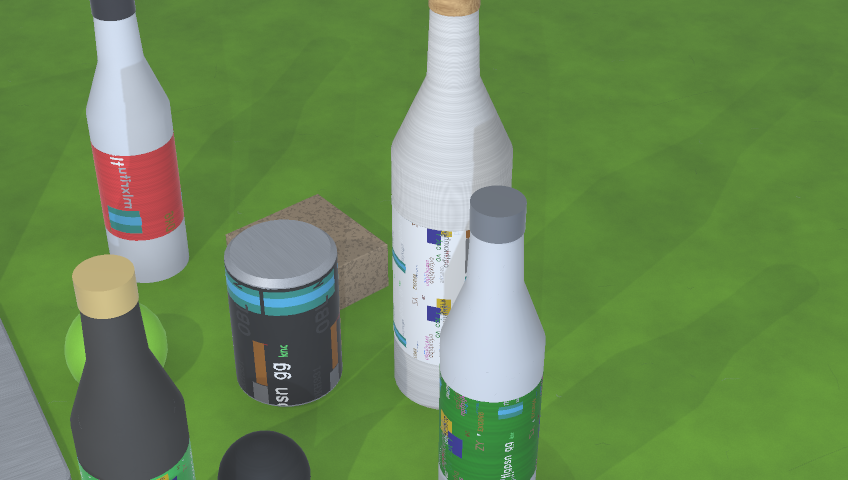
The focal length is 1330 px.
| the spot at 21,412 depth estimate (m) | 0.89 |
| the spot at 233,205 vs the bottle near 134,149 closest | bottle near 134,149 |
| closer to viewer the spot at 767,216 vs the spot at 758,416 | spot at 758,416 |
